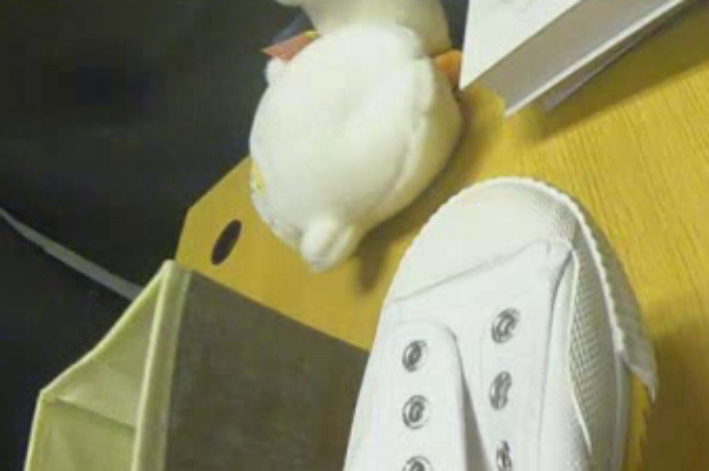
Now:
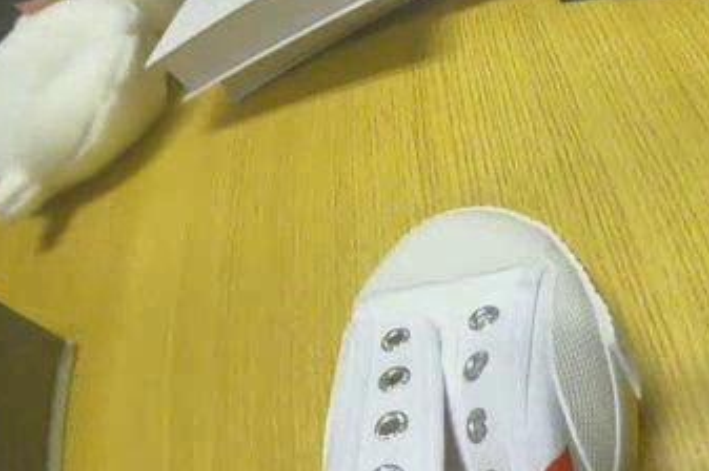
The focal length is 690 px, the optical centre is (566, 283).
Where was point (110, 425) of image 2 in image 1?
hidden
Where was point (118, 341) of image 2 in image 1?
hidden
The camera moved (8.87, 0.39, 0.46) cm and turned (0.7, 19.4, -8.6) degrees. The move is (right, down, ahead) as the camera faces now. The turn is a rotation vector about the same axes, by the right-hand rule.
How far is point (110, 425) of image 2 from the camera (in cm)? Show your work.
In image 1: hidden, so can't triangulate
Depth by eye ≈ 28.4 cm
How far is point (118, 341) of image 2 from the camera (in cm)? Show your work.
In image 1: hidden, so can't triangulate
Depth by eye ≈ 31.5 cm
